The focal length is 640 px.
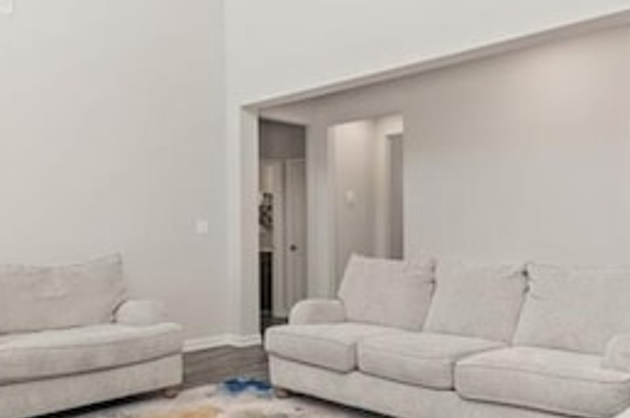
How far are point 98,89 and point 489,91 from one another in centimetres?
331

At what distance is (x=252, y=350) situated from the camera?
5619mm

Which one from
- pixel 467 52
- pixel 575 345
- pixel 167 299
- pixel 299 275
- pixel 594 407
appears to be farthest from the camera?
pixel 299 275

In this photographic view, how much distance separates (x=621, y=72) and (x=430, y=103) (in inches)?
67.9

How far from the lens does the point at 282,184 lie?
26.7 feet

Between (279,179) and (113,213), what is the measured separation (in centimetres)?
322

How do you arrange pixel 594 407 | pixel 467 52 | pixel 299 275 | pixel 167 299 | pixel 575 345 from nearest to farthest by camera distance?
pixel 594 407 < pixel 575 345 < pixel 467 52 < pixel 167 299 < pixel 299 275

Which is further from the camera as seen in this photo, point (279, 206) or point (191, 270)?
point (279, 206)

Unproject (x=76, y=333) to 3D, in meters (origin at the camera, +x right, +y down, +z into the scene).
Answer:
(-1.47, 0.78, 3.92)

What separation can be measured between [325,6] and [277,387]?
9.61 feet

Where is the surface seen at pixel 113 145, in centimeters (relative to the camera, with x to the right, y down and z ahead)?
(-161, -49, 522)

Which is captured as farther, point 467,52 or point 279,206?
point 279,206

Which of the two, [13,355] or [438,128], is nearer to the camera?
[13,355]

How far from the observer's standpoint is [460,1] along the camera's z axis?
163 inches

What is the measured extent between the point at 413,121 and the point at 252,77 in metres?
1.61

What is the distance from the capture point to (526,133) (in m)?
5.45

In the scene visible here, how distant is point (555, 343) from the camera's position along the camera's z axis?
10.6 feet

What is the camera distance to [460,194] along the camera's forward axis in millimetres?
5877

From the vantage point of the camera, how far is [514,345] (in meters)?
3.36

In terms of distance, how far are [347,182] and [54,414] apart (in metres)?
4.66

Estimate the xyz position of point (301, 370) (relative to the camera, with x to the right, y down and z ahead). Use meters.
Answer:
(-0.08, 1.00, 3.84)

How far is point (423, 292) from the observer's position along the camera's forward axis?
3.97m

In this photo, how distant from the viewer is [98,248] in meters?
5.10
